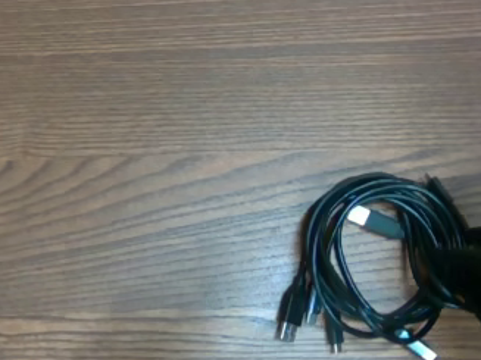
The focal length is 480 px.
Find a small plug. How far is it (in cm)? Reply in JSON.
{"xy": [291, 309], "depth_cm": 34.5}
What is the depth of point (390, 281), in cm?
35.3
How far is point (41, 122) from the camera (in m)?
0.378
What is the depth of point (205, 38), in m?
0.391
